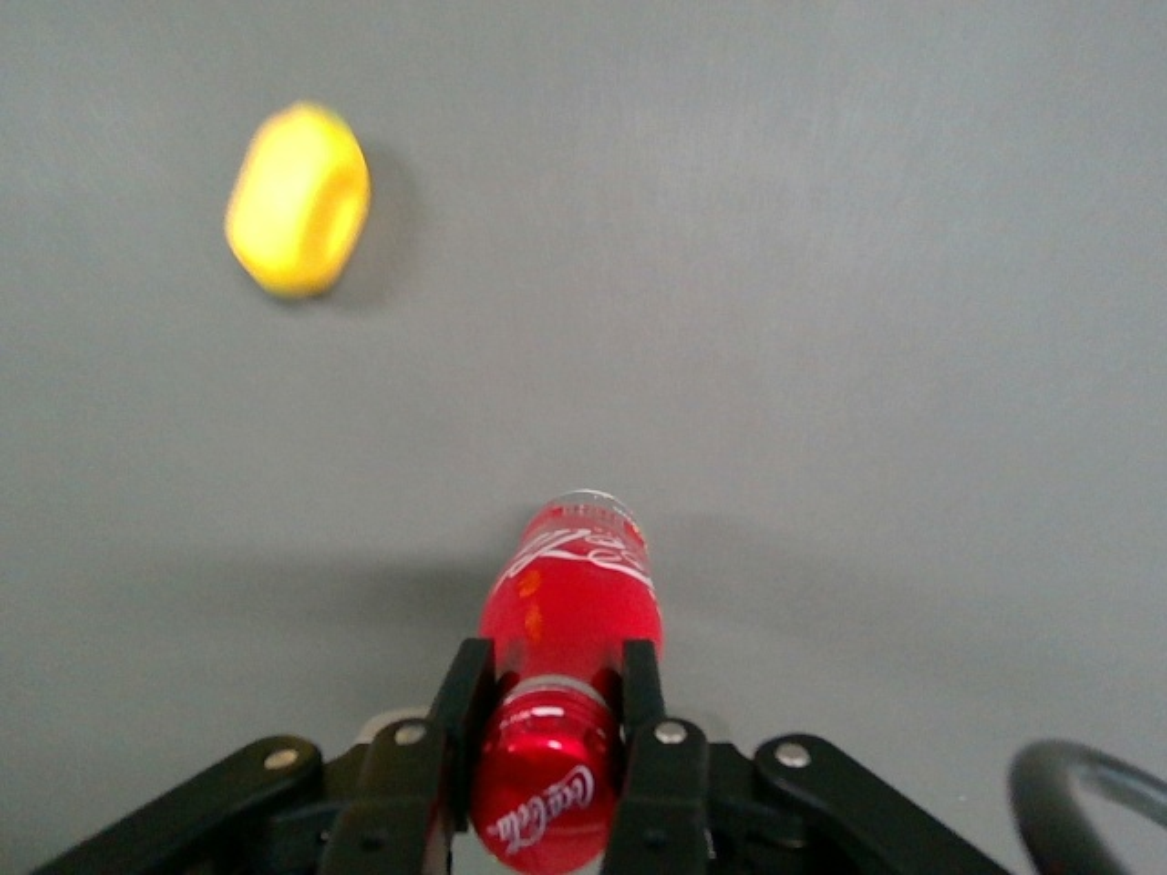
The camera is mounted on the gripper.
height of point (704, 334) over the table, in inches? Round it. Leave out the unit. 0
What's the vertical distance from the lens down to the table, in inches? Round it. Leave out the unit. 14
